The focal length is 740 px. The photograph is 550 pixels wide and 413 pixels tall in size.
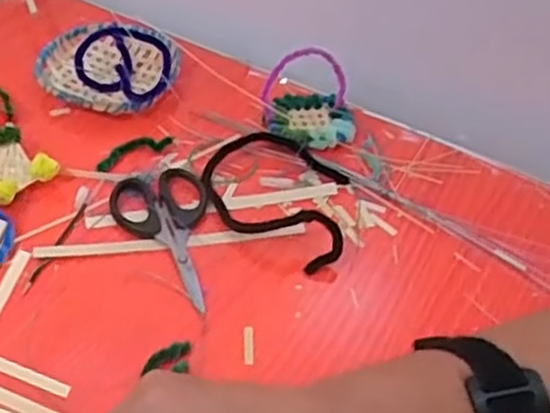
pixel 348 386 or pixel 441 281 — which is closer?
pixel 348 386

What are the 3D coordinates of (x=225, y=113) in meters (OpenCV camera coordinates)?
(-0.040, -0.075, 0.594)

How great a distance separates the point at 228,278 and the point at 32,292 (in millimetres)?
117

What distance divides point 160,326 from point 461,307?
0.600ft

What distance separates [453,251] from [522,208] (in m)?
0.069

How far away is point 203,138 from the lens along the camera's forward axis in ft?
1.804

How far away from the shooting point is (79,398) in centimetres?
38.9

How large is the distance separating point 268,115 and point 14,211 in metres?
0.195

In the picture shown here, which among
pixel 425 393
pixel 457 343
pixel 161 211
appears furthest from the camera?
pixel 161 211

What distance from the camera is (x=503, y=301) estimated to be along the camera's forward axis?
0.463 metres

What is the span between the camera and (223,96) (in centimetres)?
58.4

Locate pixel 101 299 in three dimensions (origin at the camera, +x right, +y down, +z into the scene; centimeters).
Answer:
(-10.3, 5.5, 43.7)

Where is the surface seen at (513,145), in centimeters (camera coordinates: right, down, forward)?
(23.4, -6.1, 73.1)

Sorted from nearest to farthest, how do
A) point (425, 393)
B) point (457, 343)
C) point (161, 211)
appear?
point (425, 393) → point (457, 343) → point (161, 211)

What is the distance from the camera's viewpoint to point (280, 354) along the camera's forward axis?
1.386 ft

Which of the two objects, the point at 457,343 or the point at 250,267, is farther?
the point at 250,267

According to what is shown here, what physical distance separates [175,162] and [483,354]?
10.36 inches

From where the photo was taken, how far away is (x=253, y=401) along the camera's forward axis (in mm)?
294

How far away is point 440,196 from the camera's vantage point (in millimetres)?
529

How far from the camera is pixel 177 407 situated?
282 millimetres

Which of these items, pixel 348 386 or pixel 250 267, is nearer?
pixel 348 386

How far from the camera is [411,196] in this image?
526 mm

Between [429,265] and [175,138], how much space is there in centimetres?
20.4
